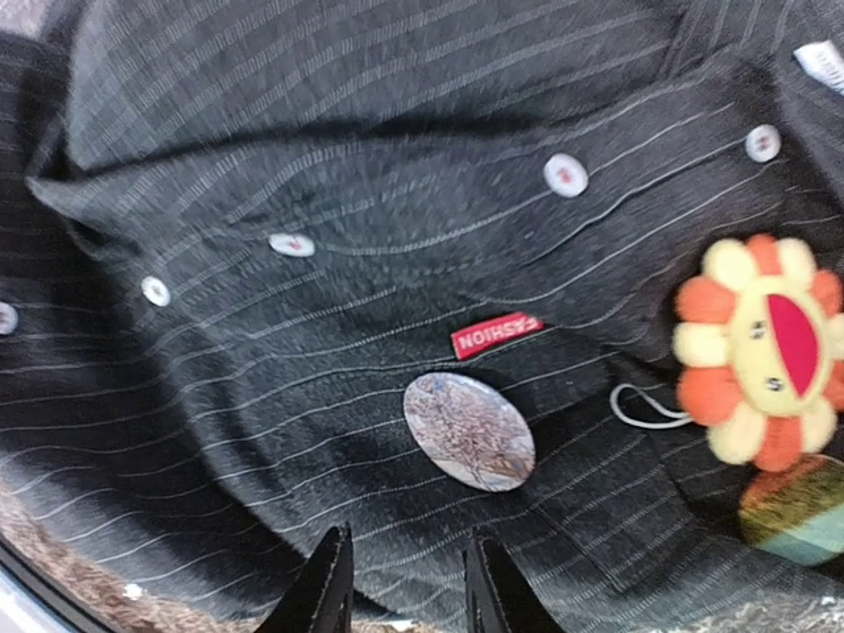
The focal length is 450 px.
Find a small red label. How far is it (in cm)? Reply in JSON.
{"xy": [497, 335], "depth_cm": 11.7}
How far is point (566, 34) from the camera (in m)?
0.11
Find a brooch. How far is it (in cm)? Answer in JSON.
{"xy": [758, 350], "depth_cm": 9.5}
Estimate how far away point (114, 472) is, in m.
0.14
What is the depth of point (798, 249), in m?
0.10
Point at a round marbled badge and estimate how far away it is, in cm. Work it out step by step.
Pixel: (468, 431)
Edge pixels: (407, 386), (530, 474)
Size in pixels = √((530 - 407)² + (474 - 386)²) = 151 px
Physical size ≈ 4.7 cm
Distance = focal length × physical size / size in pixels = 450 × 4.7 / 151 = 14.0 cm
